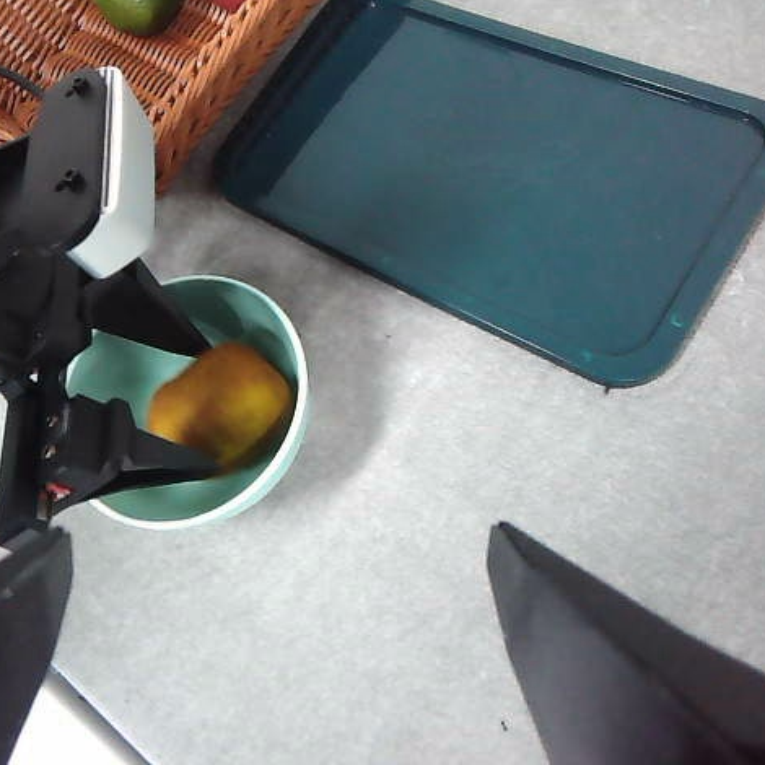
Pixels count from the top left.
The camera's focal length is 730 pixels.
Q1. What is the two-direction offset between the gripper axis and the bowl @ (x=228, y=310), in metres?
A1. left by 0.026 metres; down by 0.030 metres

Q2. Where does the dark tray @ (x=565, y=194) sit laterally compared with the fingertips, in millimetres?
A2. right by 143 millimetres

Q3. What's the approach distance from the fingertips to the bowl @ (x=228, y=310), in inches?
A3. 9.6 inches

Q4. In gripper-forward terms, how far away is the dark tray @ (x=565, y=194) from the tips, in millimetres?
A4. 273 millimetres

